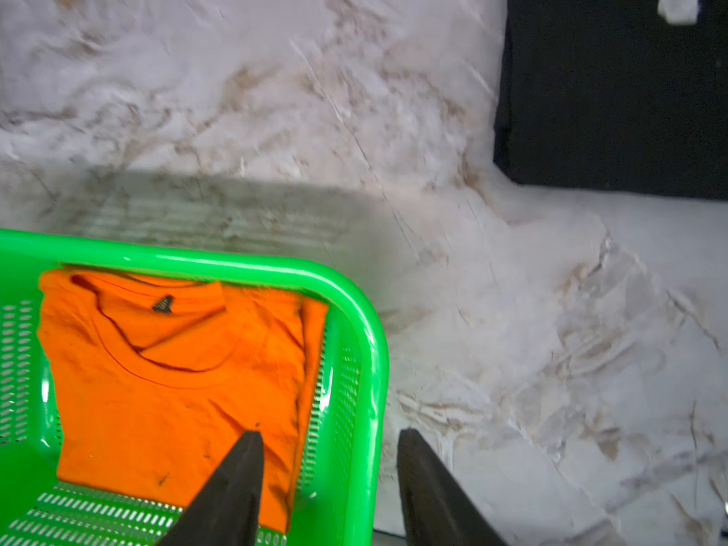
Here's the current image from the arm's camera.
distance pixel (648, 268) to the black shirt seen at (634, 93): 5.5 inches
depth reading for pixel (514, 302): 11.9 inches
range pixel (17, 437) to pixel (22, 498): 2.1 inches
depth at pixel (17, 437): 10.6 inches
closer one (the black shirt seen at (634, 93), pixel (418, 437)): pixel (418, 437)
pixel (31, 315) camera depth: 10.6 inches
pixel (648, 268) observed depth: 11.9 inches
